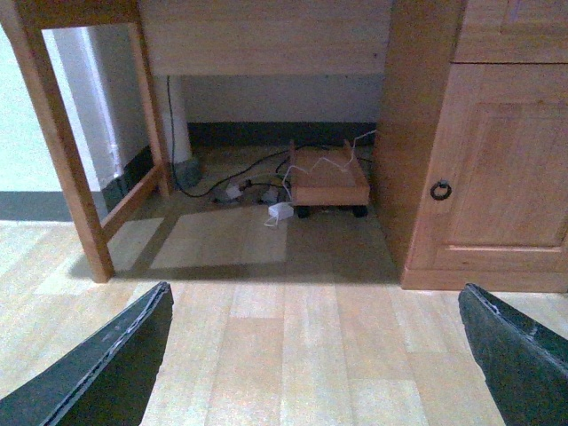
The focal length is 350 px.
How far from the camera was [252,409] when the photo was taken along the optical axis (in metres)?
0.619

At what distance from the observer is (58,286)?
883 millimetres

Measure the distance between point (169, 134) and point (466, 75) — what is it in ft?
3.114

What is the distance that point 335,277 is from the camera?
921 millimetres

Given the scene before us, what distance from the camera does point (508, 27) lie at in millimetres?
581

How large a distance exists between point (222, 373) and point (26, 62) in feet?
2.219

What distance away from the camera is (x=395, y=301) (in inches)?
33.19

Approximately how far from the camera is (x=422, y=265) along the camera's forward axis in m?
0.828

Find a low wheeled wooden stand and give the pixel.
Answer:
(329, 182)

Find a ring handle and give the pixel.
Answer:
(440,190)

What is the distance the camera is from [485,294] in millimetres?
91

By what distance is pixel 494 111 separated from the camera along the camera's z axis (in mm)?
649

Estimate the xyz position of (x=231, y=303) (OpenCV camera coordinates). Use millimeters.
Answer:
(-127, 205, 844)

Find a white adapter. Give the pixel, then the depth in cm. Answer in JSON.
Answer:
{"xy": [280, 211], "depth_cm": 116.0}

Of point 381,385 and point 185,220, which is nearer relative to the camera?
point 381,385

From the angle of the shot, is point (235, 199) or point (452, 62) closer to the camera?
point (452, 62)

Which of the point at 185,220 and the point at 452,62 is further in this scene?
the point at 185,220

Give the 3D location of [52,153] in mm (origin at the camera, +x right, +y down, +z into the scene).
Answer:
(-478, -131, 723)

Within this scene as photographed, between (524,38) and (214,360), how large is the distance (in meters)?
0.810
